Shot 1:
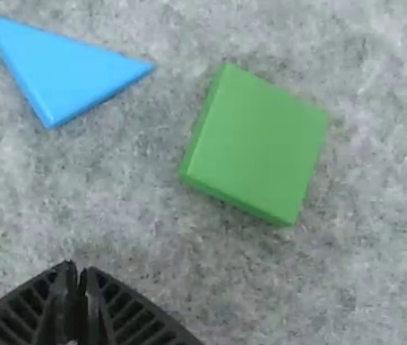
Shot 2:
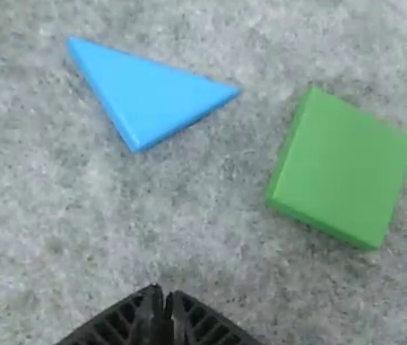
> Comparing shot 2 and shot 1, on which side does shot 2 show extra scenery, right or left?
Left
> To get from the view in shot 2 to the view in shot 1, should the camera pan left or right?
Right
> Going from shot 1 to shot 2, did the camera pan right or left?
Left
